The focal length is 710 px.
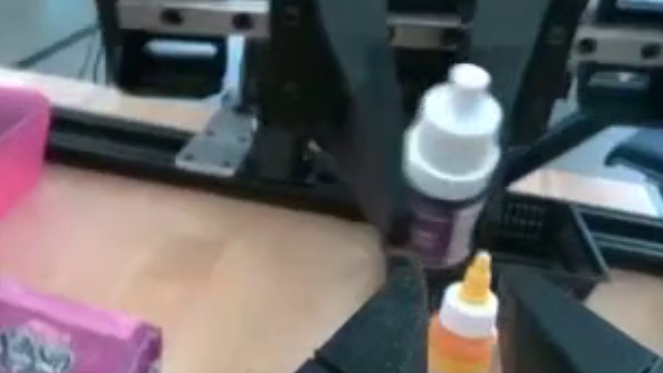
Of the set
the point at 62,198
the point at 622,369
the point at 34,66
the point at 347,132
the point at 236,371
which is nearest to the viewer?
the point at 622,369

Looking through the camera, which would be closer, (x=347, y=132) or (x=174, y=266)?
(x=347, y=132)

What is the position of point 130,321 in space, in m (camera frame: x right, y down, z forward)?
(-0.072, 0.049, 0.266)

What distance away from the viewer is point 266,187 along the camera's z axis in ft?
1.928

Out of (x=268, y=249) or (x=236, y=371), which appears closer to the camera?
(x=236, y=371)

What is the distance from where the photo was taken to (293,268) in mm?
521

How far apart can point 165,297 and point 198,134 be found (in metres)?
0.201

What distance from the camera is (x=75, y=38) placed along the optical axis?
11.383ft

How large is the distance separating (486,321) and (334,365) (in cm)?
28.4

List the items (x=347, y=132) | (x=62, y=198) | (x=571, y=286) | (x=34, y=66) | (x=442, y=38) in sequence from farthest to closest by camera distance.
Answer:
(x=34, y=66)
(x=62, y=198)
(x=571, y=286)
(x=442, y=38)
(x=347, y=132)

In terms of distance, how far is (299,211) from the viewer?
0.591 m

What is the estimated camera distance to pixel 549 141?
1.780ft

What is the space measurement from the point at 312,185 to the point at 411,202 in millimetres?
449

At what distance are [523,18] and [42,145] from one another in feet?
1.553

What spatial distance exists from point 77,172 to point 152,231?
0.365ft

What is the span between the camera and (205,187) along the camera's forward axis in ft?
1.952

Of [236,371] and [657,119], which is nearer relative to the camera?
[657,119]

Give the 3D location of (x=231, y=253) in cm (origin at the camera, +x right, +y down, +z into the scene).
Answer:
(-7.2, 4.8, 52.8)

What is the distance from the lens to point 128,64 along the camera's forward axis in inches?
8.65

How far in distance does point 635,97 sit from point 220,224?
0.385 metres

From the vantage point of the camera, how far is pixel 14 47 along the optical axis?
3.271 metres

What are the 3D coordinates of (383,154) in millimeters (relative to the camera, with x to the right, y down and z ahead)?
(12, -7, 157)

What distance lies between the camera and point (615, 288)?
55.0 centimetres
